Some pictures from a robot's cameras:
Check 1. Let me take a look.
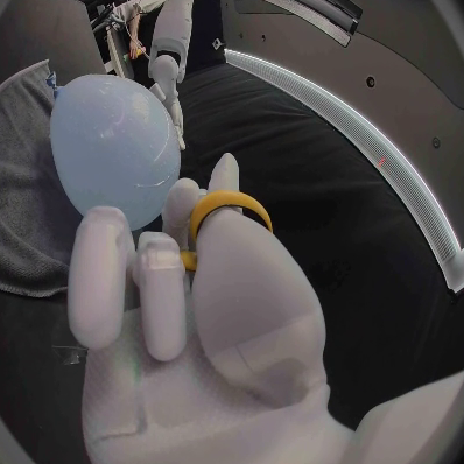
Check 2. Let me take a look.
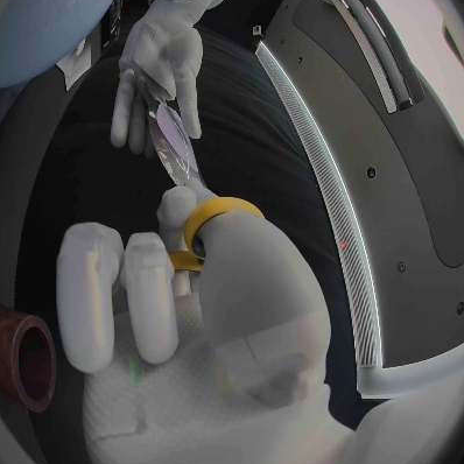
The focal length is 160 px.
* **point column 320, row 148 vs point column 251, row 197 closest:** Point column 251, row 197
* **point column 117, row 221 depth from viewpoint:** 46 cm
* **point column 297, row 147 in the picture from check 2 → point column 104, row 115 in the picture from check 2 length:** 167 cm
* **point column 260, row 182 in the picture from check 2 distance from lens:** 98 cm
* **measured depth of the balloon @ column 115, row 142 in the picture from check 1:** 12 cm
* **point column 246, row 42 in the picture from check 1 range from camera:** 166 cm
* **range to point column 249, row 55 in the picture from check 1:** 178 cm
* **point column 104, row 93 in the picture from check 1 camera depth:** 11 cm
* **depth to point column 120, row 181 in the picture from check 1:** 14 cm
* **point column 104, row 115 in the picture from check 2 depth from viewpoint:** 52 cm
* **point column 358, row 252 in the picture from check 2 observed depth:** 110 cm
